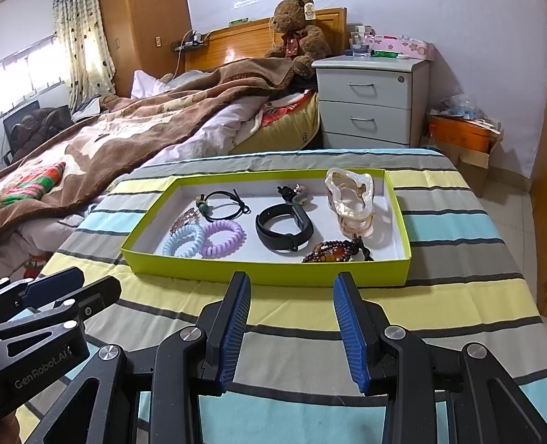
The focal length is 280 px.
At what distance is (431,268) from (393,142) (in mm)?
877

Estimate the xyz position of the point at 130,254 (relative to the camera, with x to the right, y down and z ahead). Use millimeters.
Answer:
(-145, 34, 256)

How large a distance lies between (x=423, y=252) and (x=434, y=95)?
1242 mm

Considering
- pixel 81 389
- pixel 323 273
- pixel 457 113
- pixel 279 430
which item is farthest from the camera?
pixel 457 113

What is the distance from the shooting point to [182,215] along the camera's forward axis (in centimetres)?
34.0

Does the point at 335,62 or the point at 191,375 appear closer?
the point at 191,375

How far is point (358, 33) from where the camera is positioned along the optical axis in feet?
3.61

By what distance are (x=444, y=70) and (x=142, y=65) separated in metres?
2.07

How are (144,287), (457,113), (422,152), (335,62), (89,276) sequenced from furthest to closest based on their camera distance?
(457,113)
(335,62)
(422,152)
(89,276)
(144,287)

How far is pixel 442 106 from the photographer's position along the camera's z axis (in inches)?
41.54

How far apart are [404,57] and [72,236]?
49.73 inches

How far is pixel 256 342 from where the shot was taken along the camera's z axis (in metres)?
0.20

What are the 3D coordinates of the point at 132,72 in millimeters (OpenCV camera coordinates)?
(-1210, -1235, 1886)

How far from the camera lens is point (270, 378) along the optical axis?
17.4 centimetres

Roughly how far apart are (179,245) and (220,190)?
0.297 ft

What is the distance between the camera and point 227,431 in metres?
0.14

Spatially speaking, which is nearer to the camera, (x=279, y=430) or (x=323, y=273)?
(x=279, y=430)

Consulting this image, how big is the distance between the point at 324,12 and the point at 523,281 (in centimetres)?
148.0

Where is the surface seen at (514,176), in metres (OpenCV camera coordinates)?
(1.205, -0.216, 1.007)

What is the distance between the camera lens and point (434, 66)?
1020mm

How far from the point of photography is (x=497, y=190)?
1.04 metres

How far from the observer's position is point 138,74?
1752 millimetres

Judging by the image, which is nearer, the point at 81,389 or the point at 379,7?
the point at 81,389
